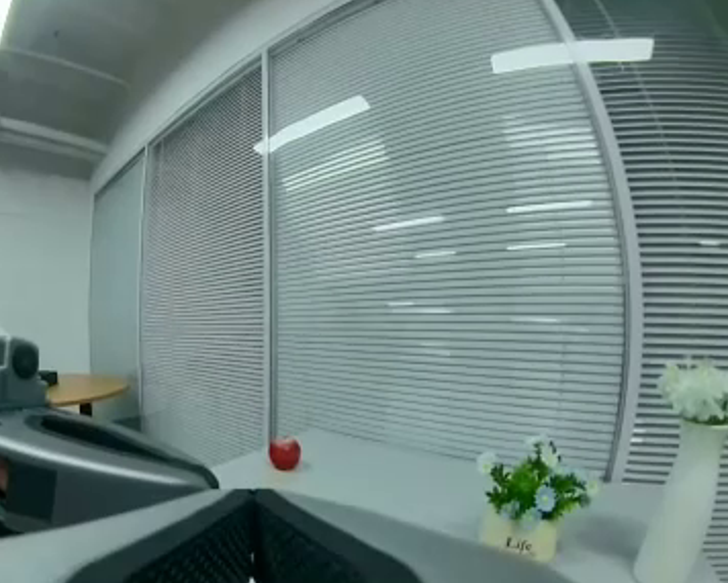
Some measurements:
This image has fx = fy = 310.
Can you tell if pixel x=127, y=377 is closer to the camera than pixel x=64, y=121?
Answer:
yep
Which of the two, pixel x=307, y=522 or pixel x=444, y=487, is further from the camera? Reply in plain English.
Answer:
Between pixel x=307, y=522 and pixel x=444, y=487, the more distant from the lens is pixel x=444, y=487.
How far off is pixel x=121, y=203 from whoever took this picture in centimetres? Reply in plain English.
Answer:
The range from the camera to pixel x=121, y=203 is 184 centimetres.
Guess how far pixel x=211, y=410 is from the lens. Answer in centimetres. Reply in plain English.
Answer:
In this image, the depth of pixel x=211, y=410 is roughly 123 centimetres.
Please tell me the depth of pixel x=154, y=84 as seen from the camera. Answer in centimetres. Reply in plain English.
Answer:
Along the camera's viewing axis, pixel x=154, y=84 is 178 centimetres out.
How far is pixel x=211, y=410 from pixel x=307, y=522 in centimetres? Reply in plain English.
Answer:
As the crow flies, pixel x=211, y=410 to pixel x=307, y=522 is 142 centimetres.
